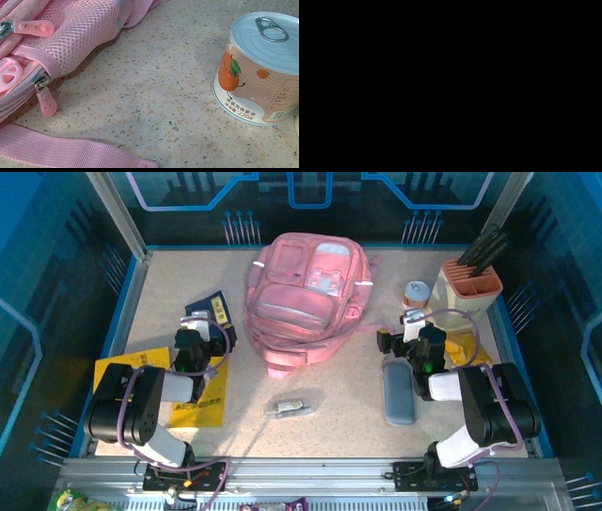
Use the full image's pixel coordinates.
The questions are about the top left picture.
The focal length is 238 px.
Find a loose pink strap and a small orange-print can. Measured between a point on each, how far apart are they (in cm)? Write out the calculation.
Loose pink strap: pixel (71, 157), depth: about 16.6 cm
Small orange-print can: pixel (277, 67), depth: about 15.9 cm
Offset in the image plane: about 15.4 cm
Depth offset = 16.6 - 15.9 = 0.7 cm
Total distance = sqrt(offset in the image plane^2 + depth offset^2) = sqrt(15.4^2 + 0.7^2) = 15.4 cm
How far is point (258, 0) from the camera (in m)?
0.34
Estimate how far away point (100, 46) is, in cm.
26.3
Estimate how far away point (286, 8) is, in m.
0.33
